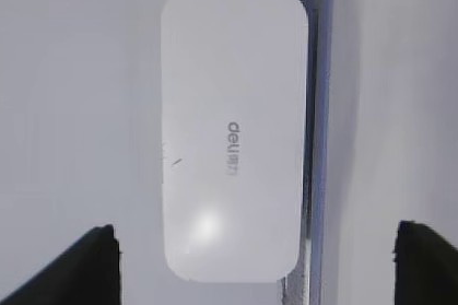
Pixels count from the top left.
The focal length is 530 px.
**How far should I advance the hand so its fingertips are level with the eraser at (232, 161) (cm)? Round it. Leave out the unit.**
12

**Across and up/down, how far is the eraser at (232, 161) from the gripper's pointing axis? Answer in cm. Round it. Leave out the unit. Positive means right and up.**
(-1, -3)

